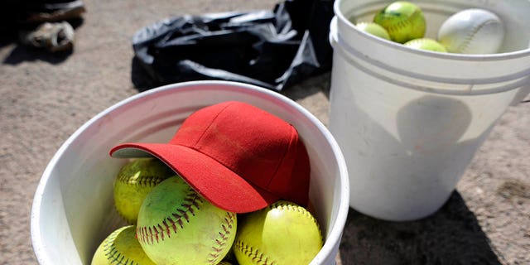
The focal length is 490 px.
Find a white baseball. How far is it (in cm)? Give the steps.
Position in the image: (472, 32)
Edge pixels: (438, 33), (503, 31)
Size in pixels = sqrt((503 - 438)^2 + (33 - 31)^2) = 65 px
Physical size ≈ 10.0 cm
Distance = focal length * physical size / size in pixels = 490 * 10.0 / 65 = 75.4 cm
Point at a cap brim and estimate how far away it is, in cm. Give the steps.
Position in the image: (203, 175)
Edge pixels: (118, 145), (267, 204)
Size in pixels = sqrt((267 - 118)^2 + (204 - 145)^2) = 160 px
Physical size ≈ 16.8 cm
Distance = focal length * physical size / size in pixels = 490 * 16.8 / 160 = 51.5 cm
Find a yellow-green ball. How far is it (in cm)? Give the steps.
Position in the image: (137, 185)
Edge pixels: (118, 212), (156, 158)
Size in pixels = sqrt((156 - 118)^2 + (212 - 158)^2) = 66 px
Physical size ≈ 7.9 cm
Distance = focal length * physical size / size in pixels = 490 * 7.9 / 66 = 58.7 cm
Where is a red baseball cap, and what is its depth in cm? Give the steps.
Position in the image: (234, 157)
Edge pixels: (113, 147), (309, 171)
Size in pixels = sqrt((309 - 113)^2 + (171 - 147)^2) = 197 px
Physical size ≈ 22.2 cm
Distance = focal length * physical size / size in pixels = 490 * 22.2 / 197 = 55.2 cm
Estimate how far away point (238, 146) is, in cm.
54.7
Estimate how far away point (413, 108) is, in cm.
64.2
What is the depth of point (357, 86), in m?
0.683
